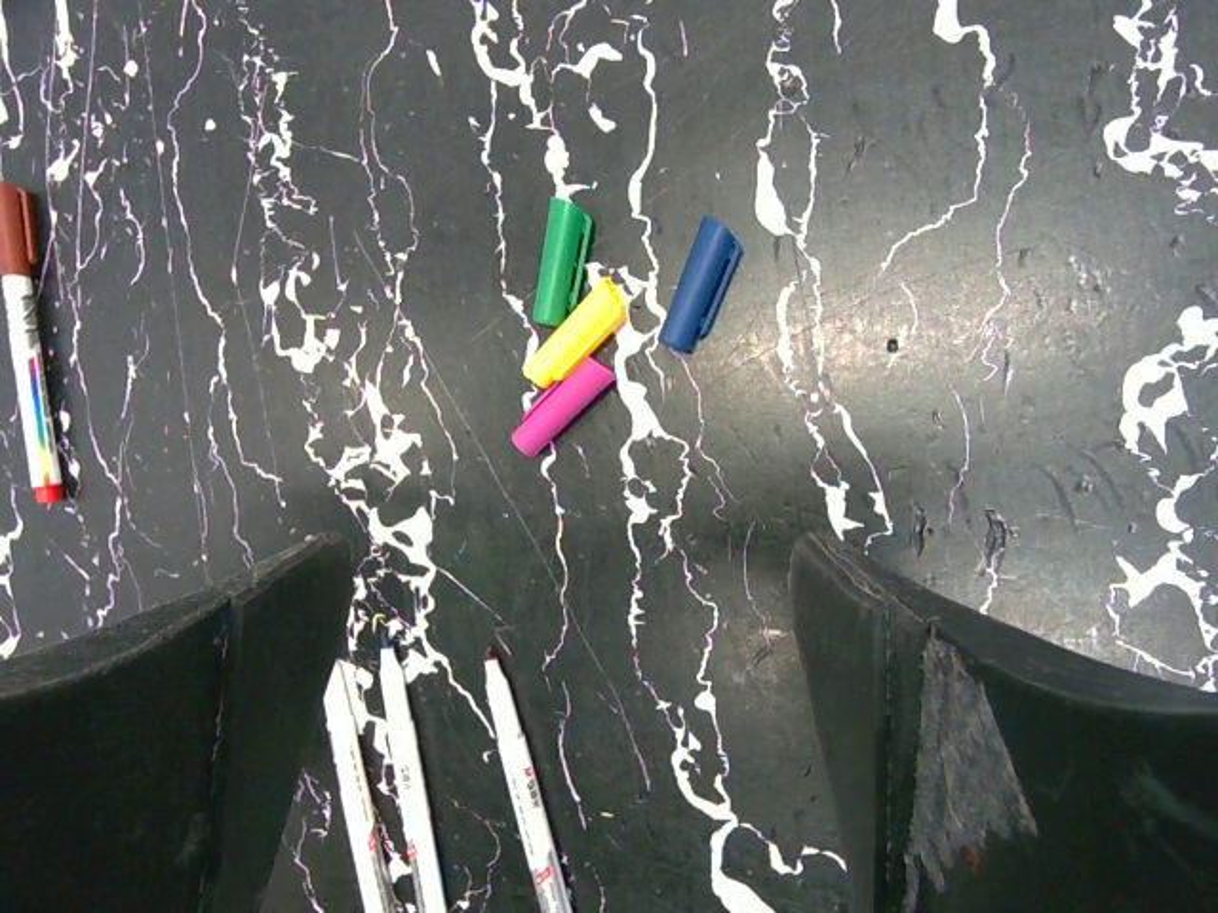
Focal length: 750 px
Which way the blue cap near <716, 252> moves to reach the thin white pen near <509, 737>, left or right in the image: left.
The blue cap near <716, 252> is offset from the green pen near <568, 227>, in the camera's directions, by 1.9 inches to the right, 0.5 inches down and 0.5 inches back.
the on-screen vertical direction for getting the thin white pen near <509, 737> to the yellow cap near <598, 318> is up
